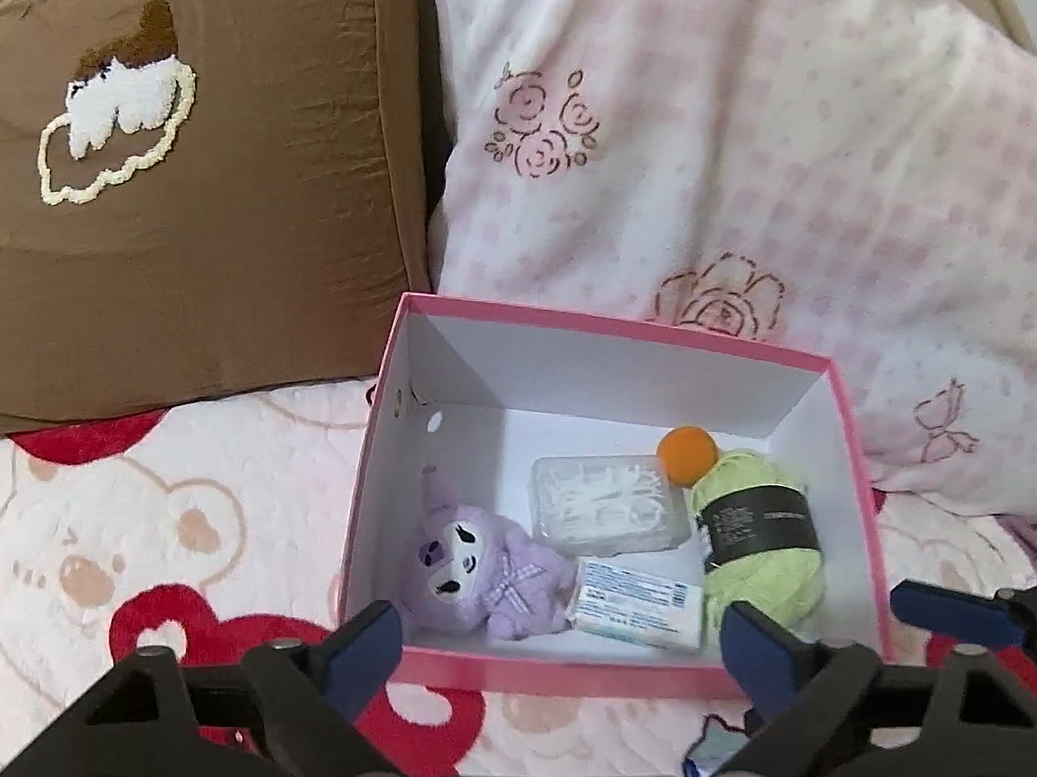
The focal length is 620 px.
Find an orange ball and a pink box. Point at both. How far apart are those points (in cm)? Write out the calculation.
Orange ball: pixel (686, 455), depth: about 39.6 cm
Pink box: pixel (614, 326), depth: about 35.7 cm
Difference in the image plane: about 9.1 cm
Depth difference = 39.6 - 35.7 = 3.9 cm
Total distance = sqrt(difference in the image plane^2 + depth difference^2) = sqrt(9.1^2 + 3.9^2) = 9.9 cm
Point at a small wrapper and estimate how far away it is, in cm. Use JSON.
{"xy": [709, 746], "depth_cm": 34.4}
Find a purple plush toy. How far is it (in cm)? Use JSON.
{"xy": [479, 573], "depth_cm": 33.9}
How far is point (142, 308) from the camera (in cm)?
32.6
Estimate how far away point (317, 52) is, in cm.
26.9
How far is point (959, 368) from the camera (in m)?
0.39
